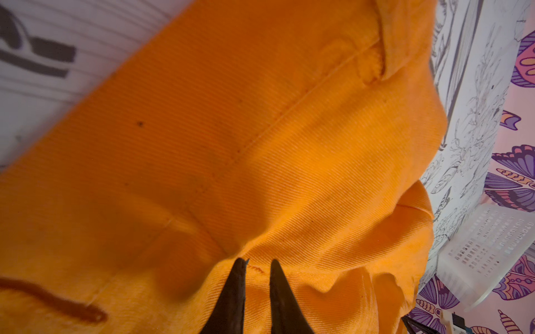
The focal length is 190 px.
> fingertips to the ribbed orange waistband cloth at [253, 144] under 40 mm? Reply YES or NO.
NO
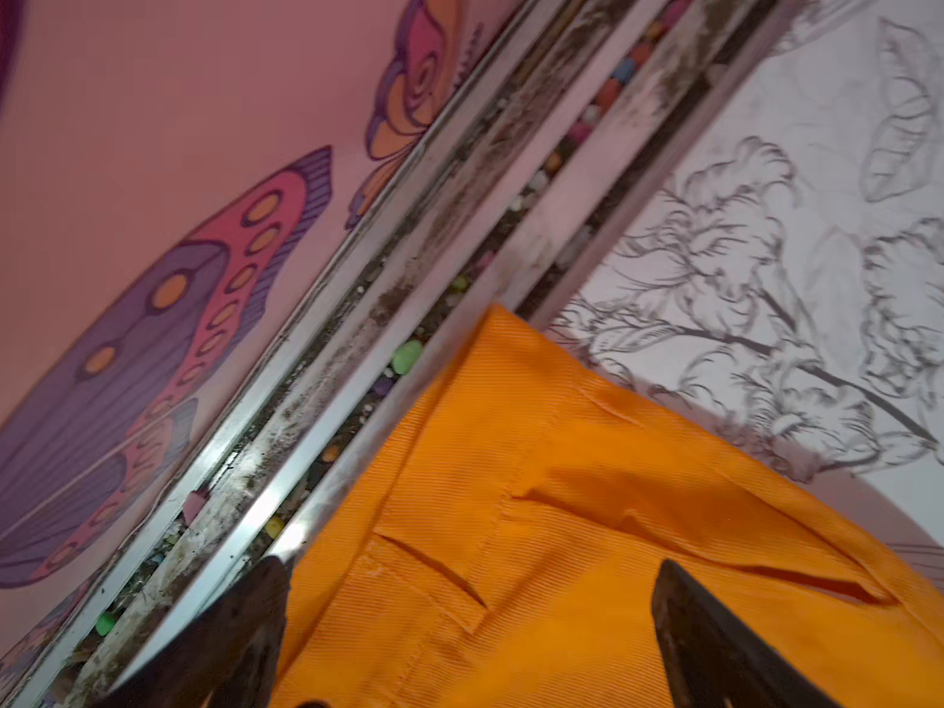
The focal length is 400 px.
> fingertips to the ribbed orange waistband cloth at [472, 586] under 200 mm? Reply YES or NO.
YES
